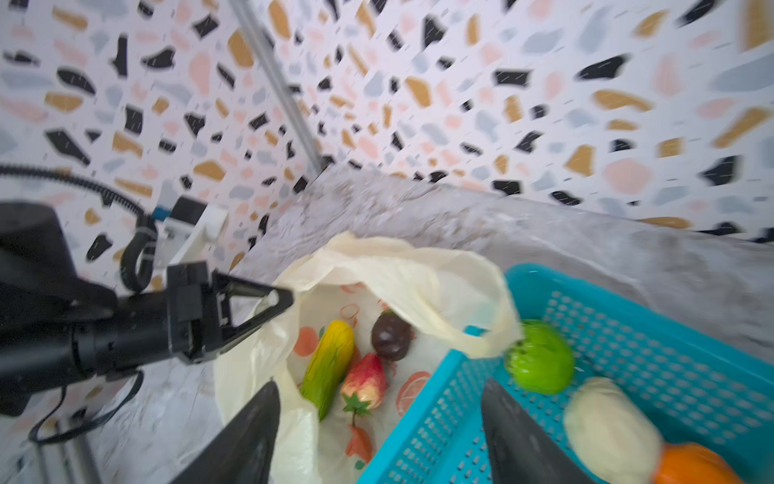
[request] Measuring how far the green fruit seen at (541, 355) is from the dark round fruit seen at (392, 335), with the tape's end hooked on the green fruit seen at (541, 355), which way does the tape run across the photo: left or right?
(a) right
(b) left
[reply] b
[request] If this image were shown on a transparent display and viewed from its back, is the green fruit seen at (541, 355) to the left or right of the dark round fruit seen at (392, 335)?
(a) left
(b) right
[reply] a
